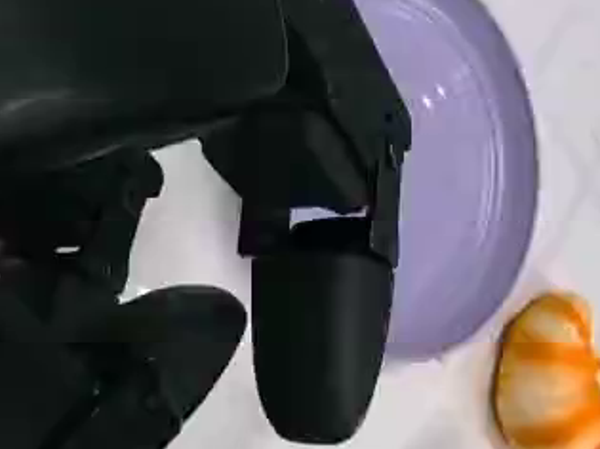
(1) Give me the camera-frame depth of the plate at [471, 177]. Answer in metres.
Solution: 0.422 m
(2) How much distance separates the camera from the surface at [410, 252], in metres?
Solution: 0.391 m
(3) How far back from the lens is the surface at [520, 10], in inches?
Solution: 18.9 in
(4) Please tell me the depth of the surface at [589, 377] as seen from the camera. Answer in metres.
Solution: 0.436 m
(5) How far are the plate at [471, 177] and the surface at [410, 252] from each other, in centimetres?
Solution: 6.3 cm
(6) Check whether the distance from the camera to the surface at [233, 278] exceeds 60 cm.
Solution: no
